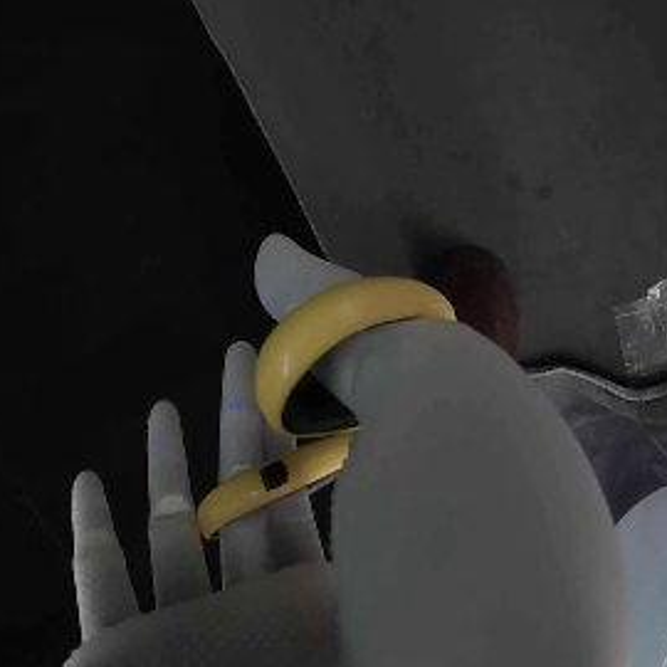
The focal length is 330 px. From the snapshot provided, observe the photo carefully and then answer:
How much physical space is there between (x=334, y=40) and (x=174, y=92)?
0.506ft

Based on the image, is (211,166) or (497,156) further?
(211,166)

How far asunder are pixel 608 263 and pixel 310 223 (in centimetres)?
25.5

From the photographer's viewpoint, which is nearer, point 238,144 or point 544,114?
point 544,114

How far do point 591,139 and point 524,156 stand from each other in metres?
0.048

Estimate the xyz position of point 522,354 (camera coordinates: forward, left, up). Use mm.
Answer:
(253, -158, -9)

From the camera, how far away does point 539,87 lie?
0.586 feet

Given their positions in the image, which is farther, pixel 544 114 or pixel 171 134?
pixel 171 134

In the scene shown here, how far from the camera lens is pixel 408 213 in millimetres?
265

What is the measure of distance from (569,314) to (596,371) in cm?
4.7

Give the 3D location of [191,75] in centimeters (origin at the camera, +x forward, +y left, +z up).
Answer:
(27.7, 13.3, 20.5)

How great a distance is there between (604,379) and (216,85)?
0.394m

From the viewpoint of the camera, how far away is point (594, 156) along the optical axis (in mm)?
175

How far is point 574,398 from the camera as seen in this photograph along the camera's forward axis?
0.773 ft

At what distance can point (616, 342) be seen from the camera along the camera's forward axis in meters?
0.205

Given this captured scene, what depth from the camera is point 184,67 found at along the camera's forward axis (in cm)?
27.3

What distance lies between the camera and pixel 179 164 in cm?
28.0

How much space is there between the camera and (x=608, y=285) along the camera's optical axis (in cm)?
19.7

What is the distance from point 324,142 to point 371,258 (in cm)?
9.2

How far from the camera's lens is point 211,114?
11.23 inches

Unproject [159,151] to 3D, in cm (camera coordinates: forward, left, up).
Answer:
(27.5, 16.0, 14.2)
